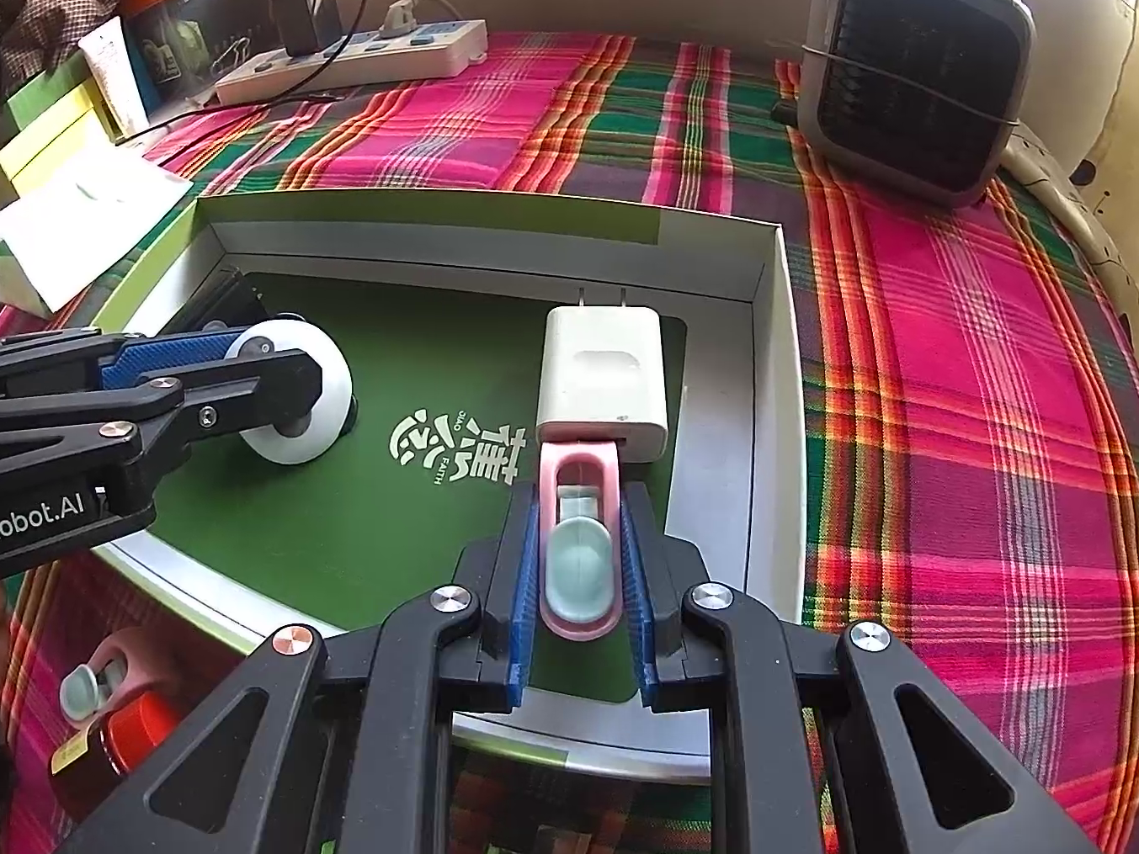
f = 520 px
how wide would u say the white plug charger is 1.2 in
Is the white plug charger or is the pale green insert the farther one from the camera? The white plug charger
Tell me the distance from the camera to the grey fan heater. 6.8 in
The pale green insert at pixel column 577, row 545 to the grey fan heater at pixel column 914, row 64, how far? 9.8 in
